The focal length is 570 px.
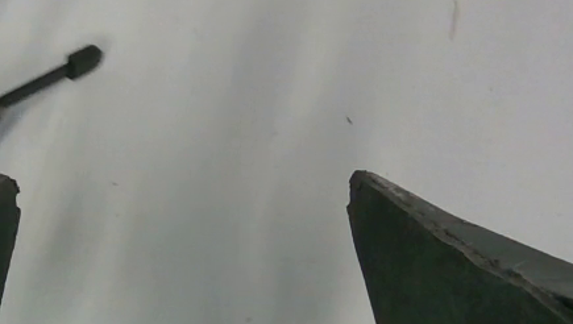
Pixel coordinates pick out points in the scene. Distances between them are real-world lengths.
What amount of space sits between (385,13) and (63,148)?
0.189 meters

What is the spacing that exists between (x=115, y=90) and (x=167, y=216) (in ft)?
0.255

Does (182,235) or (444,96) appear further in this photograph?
(444,96)

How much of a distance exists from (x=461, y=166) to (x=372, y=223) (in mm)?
166

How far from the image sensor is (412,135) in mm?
296

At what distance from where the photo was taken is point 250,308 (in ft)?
0.868

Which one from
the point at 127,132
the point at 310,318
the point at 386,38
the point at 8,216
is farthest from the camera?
the point at 386,38

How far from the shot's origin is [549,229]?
28.3cm

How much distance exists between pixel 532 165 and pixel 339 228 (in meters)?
0.097

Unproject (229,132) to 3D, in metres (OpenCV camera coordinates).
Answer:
(-0.030, -0.015, 0.293)

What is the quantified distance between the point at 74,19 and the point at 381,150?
0.187 metres

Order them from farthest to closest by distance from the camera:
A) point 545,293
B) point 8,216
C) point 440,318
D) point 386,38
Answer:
point 386,38 > point 8,216 > point 440,318 > point 545,293

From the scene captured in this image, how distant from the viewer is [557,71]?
310mm

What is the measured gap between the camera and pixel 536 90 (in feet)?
1.005

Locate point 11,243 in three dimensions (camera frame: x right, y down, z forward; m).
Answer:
(-0.070, 0.021, 0.136)

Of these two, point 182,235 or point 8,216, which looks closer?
point 8,216

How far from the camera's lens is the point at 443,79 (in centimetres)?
30.7

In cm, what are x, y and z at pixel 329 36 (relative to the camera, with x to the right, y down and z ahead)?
(2.3, -6.9, 31.4)

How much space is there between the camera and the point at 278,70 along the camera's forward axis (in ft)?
1.003

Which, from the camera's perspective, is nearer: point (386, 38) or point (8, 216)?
point (8, 216)

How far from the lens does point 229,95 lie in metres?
0.300

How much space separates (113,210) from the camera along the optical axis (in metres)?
0.277

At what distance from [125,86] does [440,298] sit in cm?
23.3
